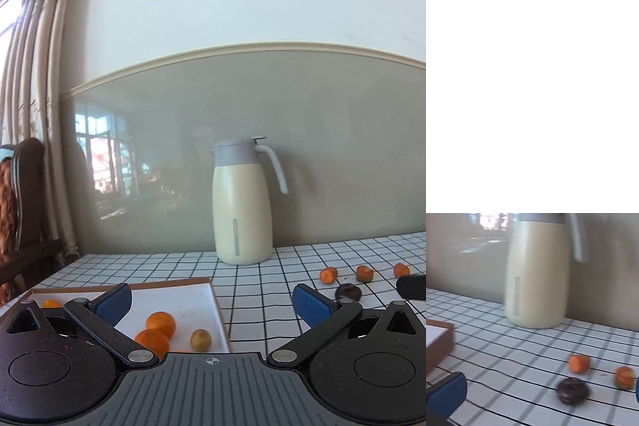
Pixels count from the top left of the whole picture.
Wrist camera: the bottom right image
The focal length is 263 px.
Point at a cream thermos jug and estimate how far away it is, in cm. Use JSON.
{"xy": [539, 262], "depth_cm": 50.1}
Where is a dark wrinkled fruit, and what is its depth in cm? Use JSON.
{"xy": [573, 390], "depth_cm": 31.1}
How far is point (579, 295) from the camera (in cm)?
63.3
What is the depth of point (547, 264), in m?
0.504
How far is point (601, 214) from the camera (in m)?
0.562
